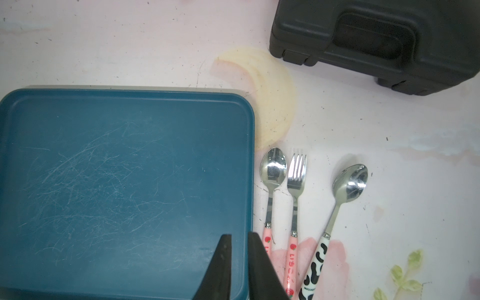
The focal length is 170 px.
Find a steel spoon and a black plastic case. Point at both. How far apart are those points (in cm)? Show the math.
Steel spoon: pixel (350, 181), depth ≈ 21.7 cm
Black plastic case: pixel (410, 43), depth ≈ 19.8 cm
Gap in the image plane ≈ 16.7 cm
Depth gap = 21.7 − 19.8 = 1.9 cm
Total distance = √(gap in the image plane² + depth gap²) = √(16.7² + 1.9²) = 16.8 cm
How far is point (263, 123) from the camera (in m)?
0.247
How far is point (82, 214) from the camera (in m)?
0.232
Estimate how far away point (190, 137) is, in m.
0.244
